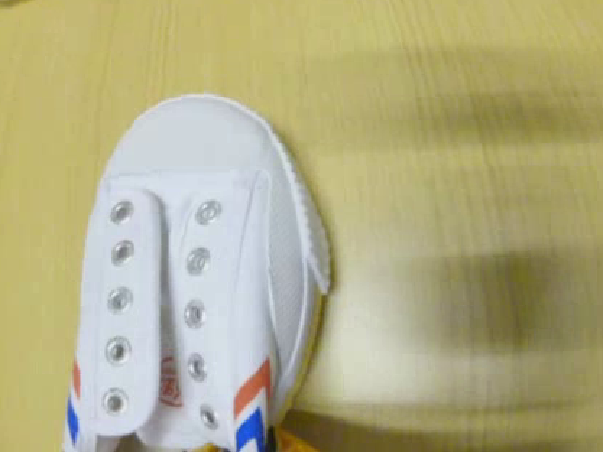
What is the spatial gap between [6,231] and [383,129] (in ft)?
0.666

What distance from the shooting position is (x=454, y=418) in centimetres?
14.3

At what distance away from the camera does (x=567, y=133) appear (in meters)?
0.159

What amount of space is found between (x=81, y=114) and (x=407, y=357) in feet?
0.688

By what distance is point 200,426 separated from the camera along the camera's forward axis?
0.433 feet

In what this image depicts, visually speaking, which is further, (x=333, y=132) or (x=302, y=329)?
(x=333, y=132)

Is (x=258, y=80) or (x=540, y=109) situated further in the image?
(x=258, y=80)

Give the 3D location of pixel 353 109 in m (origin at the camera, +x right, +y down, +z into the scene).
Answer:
(0.022, -0.055, 0.185)

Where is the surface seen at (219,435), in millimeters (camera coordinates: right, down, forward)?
(-24, 73, 126)

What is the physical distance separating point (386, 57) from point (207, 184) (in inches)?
3.97

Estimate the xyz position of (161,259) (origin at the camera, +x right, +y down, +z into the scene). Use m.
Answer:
(-0.047, 0.013, 0.150)

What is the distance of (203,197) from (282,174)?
0.029 meters

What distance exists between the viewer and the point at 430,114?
17.6 cm

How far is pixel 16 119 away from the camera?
242mm

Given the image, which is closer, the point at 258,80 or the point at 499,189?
the point at 499,189

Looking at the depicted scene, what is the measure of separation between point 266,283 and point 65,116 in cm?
17.4

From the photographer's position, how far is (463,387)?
0.145 meters

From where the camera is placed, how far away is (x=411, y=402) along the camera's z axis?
0.148m

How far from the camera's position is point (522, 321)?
0.146m

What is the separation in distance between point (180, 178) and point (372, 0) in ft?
0.442

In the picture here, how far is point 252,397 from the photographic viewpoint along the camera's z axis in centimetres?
12.6
